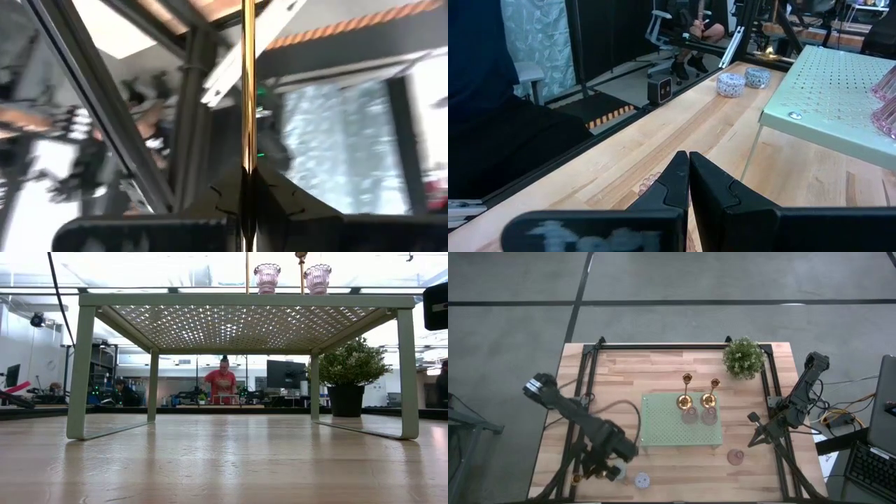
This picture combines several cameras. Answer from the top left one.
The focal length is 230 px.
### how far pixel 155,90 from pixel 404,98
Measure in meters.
Roughly 2.028 meters

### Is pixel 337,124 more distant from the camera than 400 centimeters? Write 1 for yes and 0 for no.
0

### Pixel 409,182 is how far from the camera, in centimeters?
Roughly 143.3 centimeters

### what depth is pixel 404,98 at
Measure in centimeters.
Roughly 161.1 centimeters

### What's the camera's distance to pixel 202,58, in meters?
Roughly 0.248 meters

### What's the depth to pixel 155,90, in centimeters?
Roughly 213.3 centimeters

